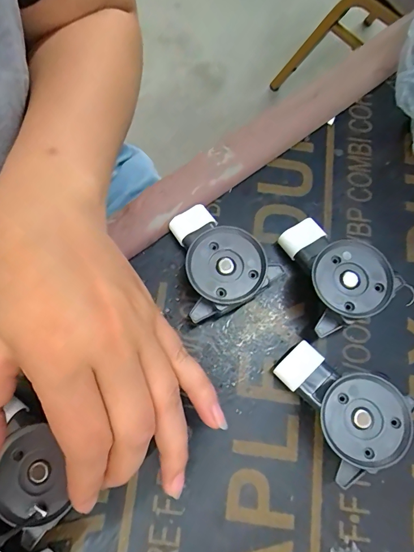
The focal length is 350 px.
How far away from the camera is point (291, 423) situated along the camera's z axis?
19.6 centimetres

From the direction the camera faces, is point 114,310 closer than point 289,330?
Yes

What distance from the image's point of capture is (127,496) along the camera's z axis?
18.0 centimetres

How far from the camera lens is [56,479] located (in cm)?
15.9

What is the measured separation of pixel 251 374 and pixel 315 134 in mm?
169

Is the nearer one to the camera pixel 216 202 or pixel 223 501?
pixel 223 501

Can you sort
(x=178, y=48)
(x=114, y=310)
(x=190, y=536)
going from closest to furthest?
(x=114, y=310), (x=190, y=536), (x=178, y=48)

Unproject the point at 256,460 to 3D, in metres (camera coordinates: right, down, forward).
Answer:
(0.027, 0.100, 0.190)

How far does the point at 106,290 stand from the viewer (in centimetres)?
14.7

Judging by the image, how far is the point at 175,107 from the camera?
1.366m

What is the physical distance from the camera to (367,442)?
6.71 inches

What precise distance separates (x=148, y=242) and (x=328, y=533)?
0.620 ft

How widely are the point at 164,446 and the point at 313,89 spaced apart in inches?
42.63

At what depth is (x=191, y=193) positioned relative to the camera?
8.85 inches

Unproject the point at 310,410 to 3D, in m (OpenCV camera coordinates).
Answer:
(0.058, 0.076, 0.198)

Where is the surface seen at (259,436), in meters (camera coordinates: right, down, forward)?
(0.029, 0.089, 0.193)

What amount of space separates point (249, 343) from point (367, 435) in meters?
0.074

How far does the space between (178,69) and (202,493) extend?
145.5 cm

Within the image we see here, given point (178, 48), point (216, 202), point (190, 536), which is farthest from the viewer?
point (178, 48)

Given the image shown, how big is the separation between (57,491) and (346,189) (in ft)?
0.797

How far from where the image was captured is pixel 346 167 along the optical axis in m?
0.247

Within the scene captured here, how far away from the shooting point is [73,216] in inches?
6.46
